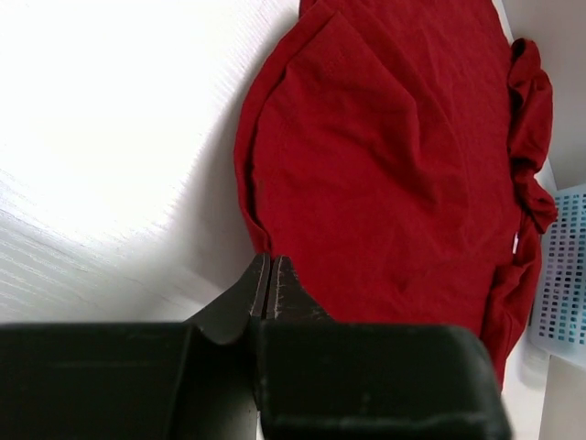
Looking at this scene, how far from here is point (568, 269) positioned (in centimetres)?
57.9

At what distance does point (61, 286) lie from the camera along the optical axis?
13.8 cm

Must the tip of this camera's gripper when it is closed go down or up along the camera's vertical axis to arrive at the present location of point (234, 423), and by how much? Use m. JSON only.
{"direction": "down", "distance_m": 0.021}

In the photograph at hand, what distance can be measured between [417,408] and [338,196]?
0.703 feet

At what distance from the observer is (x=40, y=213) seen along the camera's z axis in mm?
133

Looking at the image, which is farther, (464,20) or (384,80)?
(464,20)

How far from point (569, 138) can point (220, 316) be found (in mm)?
760

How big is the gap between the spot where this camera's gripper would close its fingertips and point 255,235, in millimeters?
44

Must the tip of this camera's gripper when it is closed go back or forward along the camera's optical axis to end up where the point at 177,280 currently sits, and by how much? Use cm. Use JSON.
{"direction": "forward", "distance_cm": 2.1}

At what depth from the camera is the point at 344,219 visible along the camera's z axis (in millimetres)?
243

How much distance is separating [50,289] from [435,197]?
10.54 inches

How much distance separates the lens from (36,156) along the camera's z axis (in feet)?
0.430

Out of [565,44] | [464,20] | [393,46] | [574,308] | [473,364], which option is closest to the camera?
[473,364]

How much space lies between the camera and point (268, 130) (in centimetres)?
20.0

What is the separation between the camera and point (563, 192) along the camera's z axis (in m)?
0.627

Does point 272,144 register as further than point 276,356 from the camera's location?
Yes

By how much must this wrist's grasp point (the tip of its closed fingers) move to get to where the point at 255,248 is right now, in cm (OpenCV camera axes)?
(-1.1, -0.3, 4.5)

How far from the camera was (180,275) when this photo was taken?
17.2 cm

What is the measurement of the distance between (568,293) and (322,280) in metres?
0.549

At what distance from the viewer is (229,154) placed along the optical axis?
18.8 cm

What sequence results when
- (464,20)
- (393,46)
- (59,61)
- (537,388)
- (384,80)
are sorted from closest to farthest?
1. (59,61)
2. (384,80)
3. (393,46)
4. (464,20)
5. (537,388)

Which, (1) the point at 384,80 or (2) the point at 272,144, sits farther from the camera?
(1) the point at 384,80

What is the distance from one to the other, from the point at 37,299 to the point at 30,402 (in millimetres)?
126

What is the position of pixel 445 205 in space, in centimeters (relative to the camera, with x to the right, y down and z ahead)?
(13.7, -1.5, 30.7)

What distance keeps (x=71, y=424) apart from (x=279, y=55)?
0.206 meters

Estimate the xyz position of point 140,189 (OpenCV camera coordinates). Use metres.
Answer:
(-0.064, -0.015, 0.158)

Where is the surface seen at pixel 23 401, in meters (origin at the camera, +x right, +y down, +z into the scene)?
(-0.022, 0.015, 0.030)
